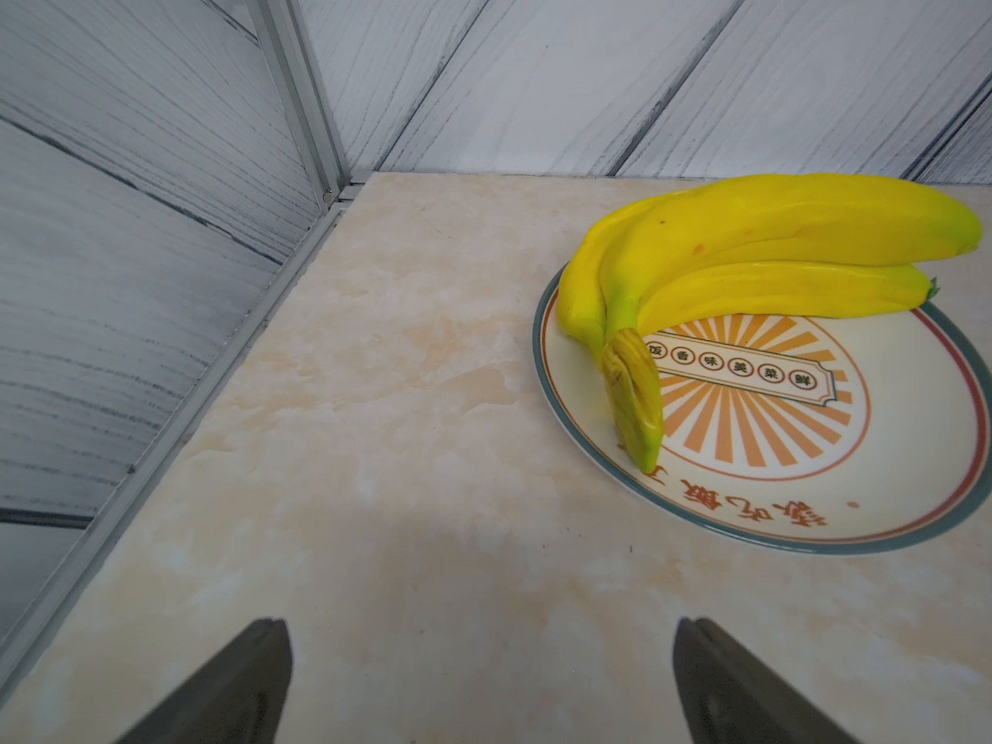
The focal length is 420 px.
[request] How far must I translate sideways so my jaws align with the round glazed ceramic dish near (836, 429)? Reply in plain English.
[reply] Close to 16.9 centimeters right.
[request] Along the direction of approach, how far does the round glazed ceramic dish lie ahead of the tips? Reply in plain English.
[reply] About 9.7 centimeters, forward only.
